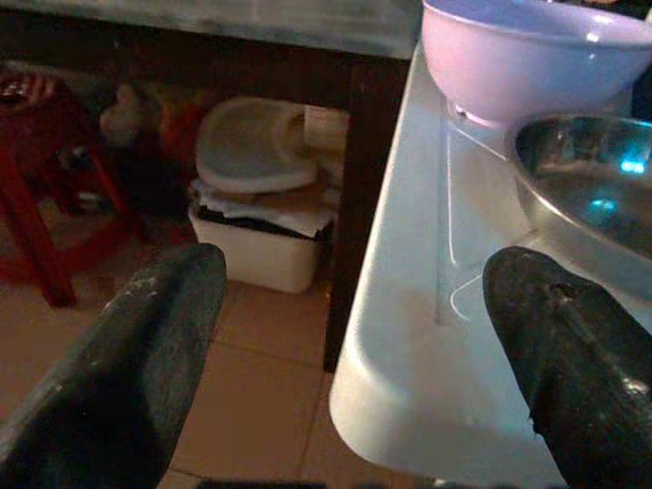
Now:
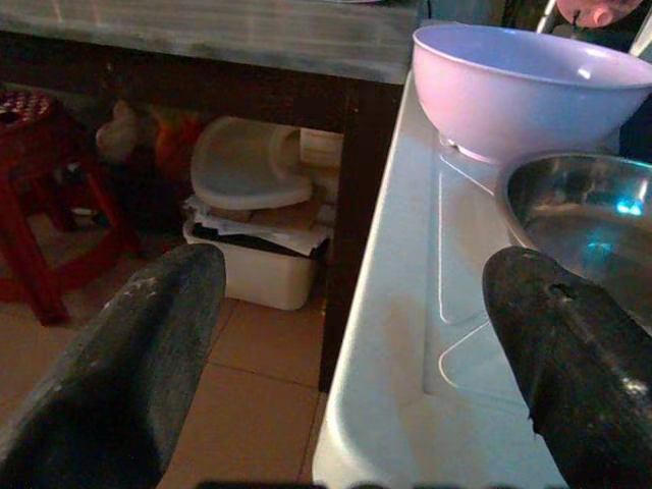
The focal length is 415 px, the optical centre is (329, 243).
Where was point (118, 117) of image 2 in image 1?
[122, 101]
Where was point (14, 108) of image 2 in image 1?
[20, 90]
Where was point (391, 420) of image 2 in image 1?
[406, 348]
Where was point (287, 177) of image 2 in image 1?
[292, 160]
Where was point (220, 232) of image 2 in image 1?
[226, 215]
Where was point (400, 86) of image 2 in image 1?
[406, 60]
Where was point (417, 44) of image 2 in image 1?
[427, 8]
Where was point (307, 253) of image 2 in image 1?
[311, 235]
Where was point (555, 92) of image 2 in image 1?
[564, 51]
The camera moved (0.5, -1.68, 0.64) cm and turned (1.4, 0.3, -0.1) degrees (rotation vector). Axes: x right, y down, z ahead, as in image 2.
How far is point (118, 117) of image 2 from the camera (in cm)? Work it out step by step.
In image 1: (122, 101)
Lens distortion: small
Without the rotation = (122, 101) rotated by (-1.4, -0.3, 0.1) degrees = (121, 112)
Shift in y = 112 - 117 = -5 px, too small to triangulate
Estimated depth ≈ 114.0 cm
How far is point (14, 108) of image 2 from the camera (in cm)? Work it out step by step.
In image 1: (20, 90)
Lens distortion: small
Without the rotation = (20, 90) rotated by (-1.4, -0.3, 0.1) degrees = (20, 100)
Shift in y = 100 - 108 = -8 px, too small to triangulate
Estimated depth ≈ 86.7 cm
